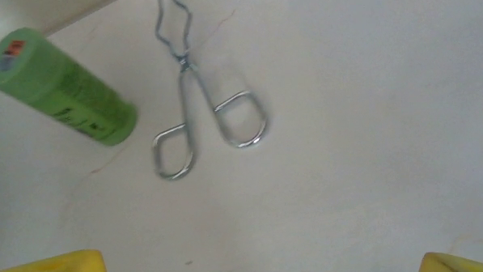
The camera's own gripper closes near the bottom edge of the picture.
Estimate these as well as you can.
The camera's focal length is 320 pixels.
- Say how the jaws should travel, in their own frame, to arrive at the short olive-green cylinder at <67, 90>.
- 14.6 cm to the left, 0.8 cm up and 16.4 cm forward, gripper frame.
